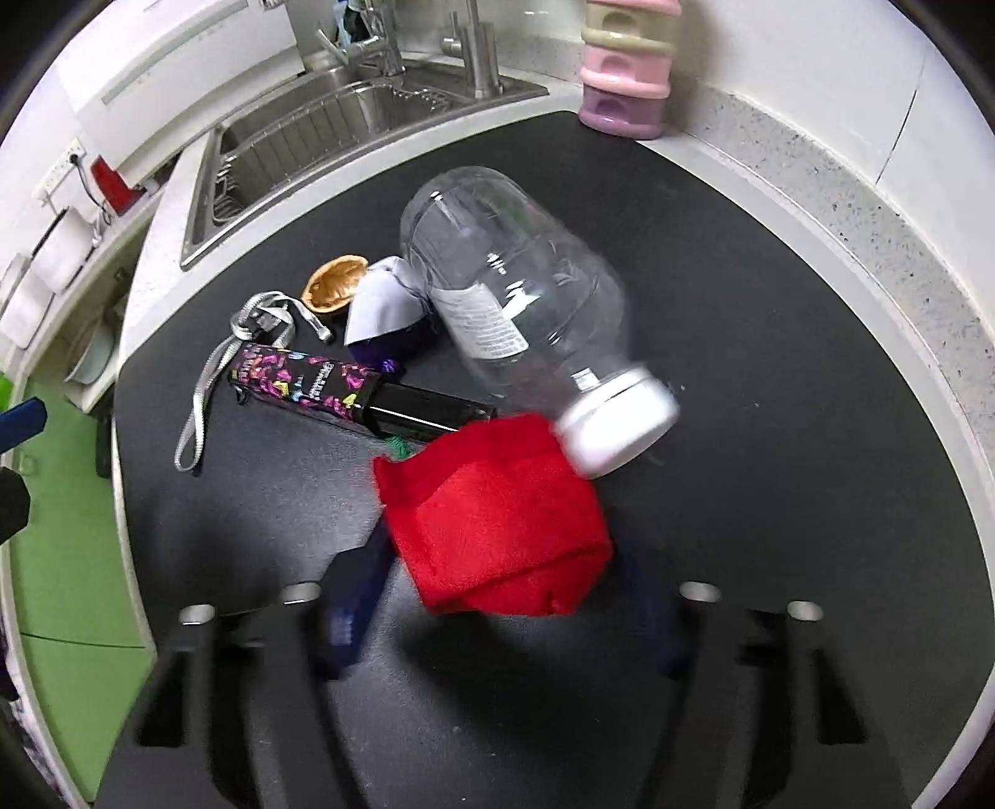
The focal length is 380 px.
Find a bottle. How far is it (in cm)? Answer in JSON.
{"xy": [530, 307], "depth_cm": 10.8}
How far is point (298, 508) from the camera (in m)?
0.14
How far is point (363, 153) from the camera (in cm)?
25.5
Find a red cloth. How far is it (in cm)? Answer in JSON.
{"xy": [492, 521], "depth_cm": 8.4}
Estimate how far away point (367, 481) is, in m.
0.14
